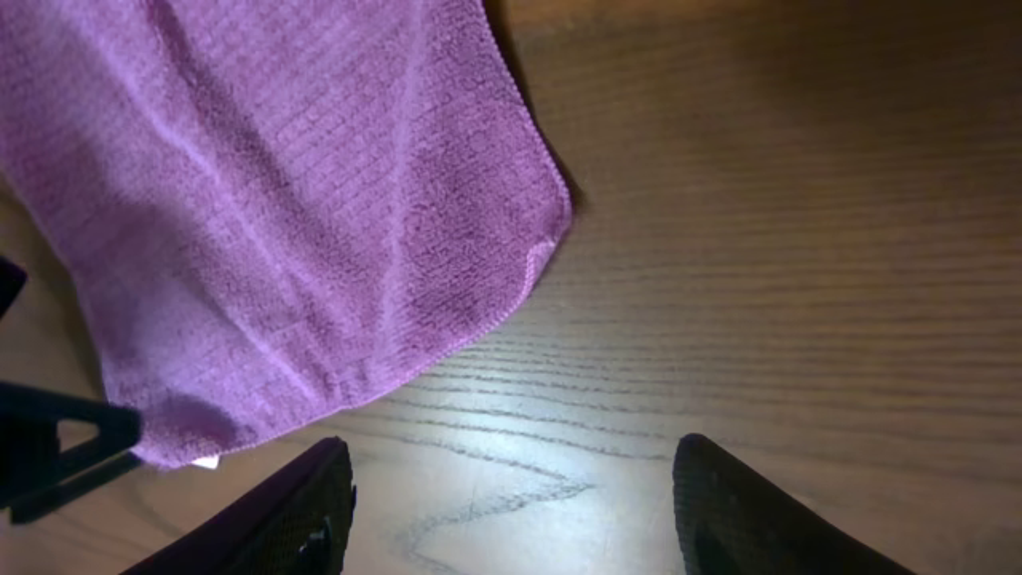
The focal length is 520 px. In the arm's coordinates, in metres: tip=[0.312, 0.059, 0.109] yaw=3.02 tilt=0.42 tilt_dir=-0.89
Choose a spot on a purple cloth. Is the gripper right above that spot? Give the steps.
Purple cloth: pixel (275, 158)
Going straight down, the gripper lands at: (598, 331)
Offset right in the image: about -0.152 m
Offset up in the image: about 0.072 m
Image right, in the arm's axes = (cos(yaw), sin(yaw)) = (cos(3.02), sin(3.02)) = (-0.993, 0.121)
Image up, in the arm's axes = (-sin(yaw), cos(yaw)) = (-0.121, -0.993)
Move = offset right * image right + offset up * image up = -0.152 * (-0.993, 0.121) + 0.072 * (-0.121, -0.993) = (0.142, -0.090) m
Goal = tip + move = (0.312, 0.059) + (0.142, -0.090) = (0.454, -0.031) m
Length of the move = sqrt(0.142^2 + (-0.090)^2) = 0.168 m
Lined up (within 0.02 m)? 0.168 >= 0.02, so no
